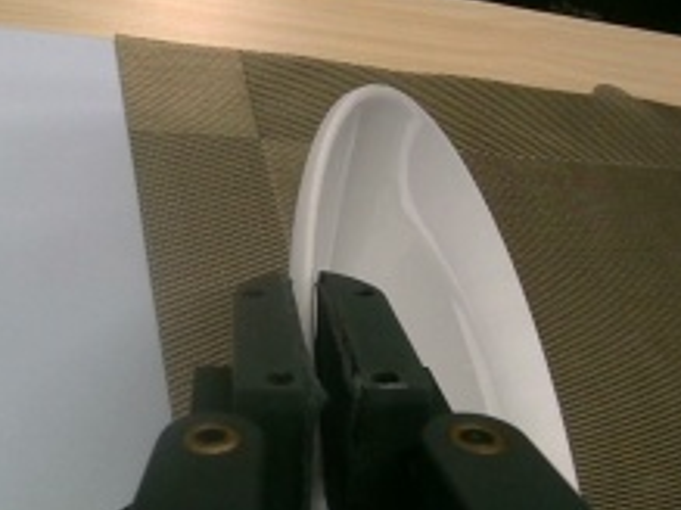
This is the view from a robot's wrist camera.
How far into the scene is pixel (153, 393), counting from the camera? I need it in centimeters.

20.7 centimeters

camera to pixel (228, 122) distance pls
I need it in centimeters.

27.8 centimeters

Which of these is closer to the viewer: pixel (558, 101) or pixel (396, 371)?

pixel (396, 371)

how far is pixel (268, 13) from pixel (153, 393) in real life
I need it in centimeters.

22.1 centimeters

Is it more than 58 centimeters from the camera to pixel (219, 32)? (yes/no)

no

